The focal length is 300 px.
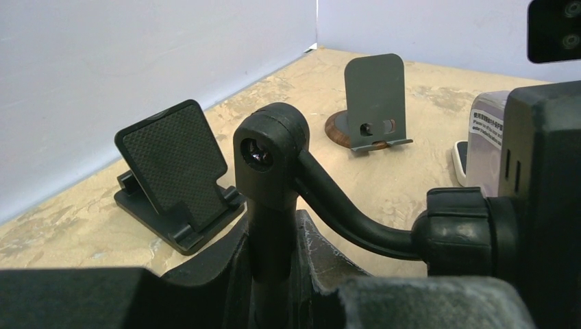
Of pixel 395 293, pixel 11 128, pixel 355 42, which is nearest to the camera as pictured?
pixel 395 293

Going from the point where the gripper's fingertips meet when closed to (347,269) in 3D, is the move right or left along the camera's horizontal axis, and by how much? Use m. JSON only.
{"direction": "right", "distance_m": 0.021}

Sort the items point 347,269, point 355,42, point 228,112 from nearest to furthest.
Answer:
point 347,269 < point 228,112 < point 355,42

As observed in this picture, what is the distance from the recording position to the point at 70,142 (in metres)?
0.322

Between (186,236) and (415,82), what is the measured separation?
44.0cm

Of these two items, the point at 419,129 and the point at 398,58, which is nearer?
the point at 398,58

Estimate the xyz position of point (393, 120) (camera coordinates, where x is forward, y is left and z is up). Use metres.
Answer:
(0.333, -0.112, 0.053)

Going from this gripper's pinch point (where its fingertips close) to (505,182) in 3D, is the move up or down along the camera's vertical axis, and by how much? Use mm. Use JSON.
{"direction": "up", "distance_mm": 20}

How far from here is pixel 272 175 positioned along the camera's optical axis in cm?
8.1

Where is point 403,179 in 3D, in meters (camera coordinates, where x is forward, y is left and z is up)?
(0.298, -0.111, -0.013)

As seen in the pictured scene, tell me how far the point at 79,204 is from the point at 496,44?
26.89 inches

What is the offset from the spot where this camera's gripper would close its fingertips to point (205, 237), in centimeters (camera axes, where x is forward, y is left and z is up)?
(8.9, 6.4, -3.2)

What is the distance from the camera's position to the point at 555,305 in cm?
8.1

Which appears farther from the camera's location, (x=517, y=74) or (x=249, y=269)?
(x=517, y=74)

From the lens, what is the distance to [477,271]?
0.268ft

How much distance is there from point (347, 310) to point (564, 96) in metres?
0.086

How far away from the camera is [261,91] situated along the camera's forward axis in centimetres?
48.3

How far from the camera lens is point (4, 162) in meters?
0.279

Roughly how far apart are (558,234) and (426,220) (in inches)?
1.27

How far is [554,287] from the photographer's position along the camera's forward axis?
80 millimetres

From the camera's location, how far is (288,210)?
0.092 m

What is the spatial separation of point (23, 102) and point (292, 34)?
1.588ft

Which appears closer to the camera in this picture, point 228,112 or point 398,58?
point 398,58

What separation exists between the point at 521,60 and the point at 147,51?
617 millimetres

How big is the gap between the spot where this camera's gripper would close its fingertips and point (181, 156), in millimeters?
112

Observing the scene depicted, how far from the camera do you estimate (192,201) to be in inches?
9.08

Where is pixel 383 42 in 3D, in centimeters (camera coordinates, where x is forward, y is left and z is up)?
(64.0, -19.4, 27.4)
